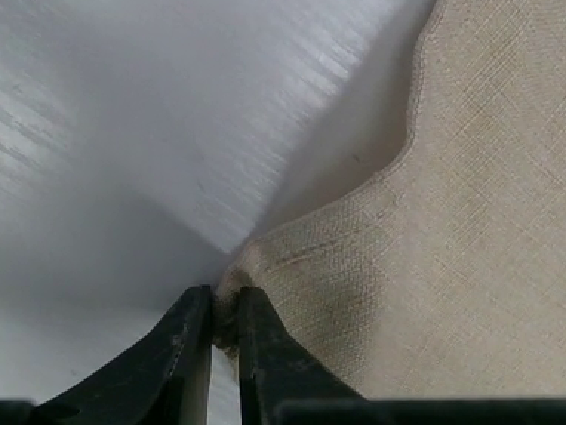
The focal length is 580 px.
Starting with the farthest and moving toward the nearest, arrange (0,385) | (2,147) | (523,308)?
1. (523,308)
2. (0,385)
3. (2,147)

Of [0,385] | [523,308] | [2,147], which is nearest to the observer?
[2,147]

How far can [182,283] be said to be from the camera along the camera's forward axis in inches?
5.63

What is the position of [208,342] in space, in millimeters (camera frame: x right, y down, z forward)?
(-16, 28, 121)

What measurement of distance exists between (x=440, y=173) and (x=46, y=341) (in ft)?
0.351

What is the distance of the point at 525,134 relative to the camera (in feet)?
0.488

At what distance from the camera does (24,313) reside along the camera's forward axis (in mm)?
136

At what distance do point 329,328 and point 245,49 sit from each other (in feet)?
0.253

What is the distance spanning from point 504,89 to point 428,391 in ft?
0.295

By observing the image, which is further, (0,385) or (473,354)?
(473,354)

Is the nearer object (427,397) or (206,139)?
(206,139)

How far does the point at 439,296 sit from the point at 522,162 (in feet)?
0.137

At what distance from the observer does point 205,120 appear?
12.9 cm

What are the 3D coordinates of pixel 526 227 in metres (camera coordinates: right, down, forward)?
(0.065, 0.004, 0.159)

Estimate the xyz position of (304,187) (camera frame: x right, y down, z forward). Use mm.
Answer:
(5, -6, 140)

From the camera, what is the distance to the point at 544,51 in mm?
142

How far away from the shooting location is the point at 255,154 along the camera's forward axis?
135mm

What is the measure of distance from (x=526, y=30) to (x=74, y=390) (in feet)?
0.407

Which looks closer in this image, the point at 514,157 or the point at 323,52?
the point at 323,52

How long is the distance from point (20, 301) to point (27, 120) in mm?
44

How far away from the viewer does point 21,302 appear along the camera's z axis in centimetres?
13.5

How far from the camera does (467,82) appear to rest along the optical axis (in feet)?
0.460

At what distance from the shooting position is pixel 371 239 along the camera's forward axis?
15.0 cm
